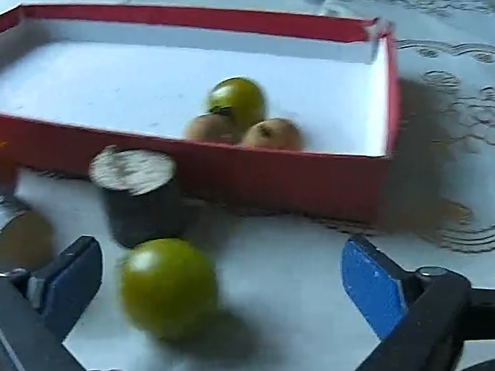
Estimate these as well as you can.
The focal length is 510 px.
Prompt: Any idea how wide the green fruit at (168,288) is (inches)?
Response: 1.3 in.

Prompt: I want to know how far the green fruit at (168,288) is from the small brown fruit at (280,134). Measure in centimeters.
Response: 10.8 cm.

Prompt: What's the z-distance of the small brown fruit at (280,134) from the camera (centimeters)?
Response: 23.9 cm.

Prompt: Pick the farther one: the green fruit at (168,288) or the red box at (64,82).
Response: The red box.

